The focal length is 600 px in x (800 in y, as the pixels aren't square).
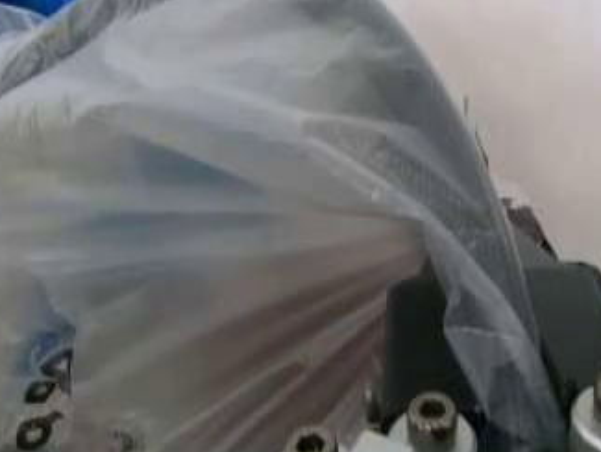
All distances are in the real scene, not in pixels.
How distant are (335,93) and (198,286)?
1.76 inches

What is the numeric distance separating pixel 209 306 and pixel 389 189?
4.8 cm

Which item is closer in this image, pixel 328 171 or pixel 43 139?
pixel 328 171

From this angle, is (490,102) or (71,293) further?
(490,102)

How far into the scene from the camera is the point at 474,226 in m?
0.11

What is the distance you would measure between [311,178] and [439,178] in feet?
0.09

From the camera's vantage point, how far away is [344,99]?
0.416 feet

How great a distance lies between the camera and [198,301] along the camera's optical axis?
0.462 feet

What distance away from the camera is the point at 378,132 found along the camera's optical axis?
12.0 centimetres

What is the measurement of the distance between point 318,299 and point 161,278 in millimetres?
37

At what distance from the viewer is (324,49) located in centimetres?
13.1

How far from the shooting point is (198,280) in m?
0.14

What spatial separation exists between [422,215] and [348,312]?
1.04 inches

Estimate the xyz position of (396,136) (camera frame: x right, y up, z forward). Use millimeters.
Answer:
(19, 13, 119)

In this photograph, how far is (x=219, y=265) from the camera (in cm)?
13.7

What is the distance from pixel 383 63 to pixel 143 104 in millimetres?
52

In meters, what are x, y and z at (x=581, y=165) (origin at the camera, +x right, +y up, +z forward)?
(0.216, 0.035, 0.434)

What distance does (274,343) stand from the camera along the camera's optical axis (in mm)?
137

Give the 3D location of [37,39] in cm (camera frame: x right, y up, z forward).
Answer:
(-6.5, 3.5, 16.6)

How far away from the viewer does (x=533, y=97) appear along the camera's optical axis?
1.363ft

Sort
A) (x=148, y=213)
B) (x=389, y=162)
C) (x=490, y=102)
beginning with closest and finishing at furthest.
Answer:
(x=389, y=162), (x=148, y=213), (x=490, y=102)

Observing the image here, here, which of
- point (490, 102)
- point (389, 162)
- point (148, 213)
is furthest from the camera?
point (490, 102)

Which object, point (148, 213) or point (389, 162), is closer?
point (389, 162)
